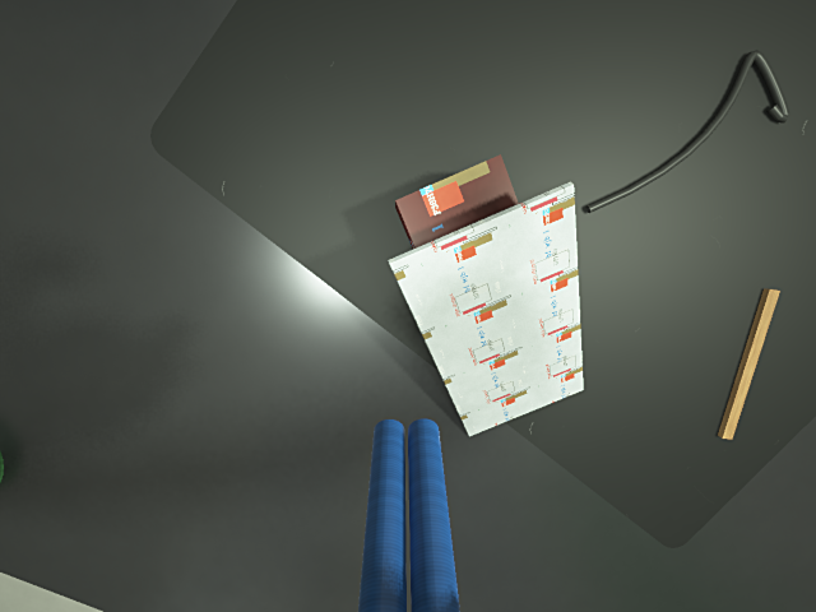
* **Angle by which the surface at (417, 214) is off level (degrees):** 0
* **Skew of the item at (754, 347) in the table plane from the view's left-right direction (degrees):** 81
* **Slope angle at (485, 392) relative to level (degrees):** 31
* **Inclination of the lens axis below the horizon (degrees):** 80
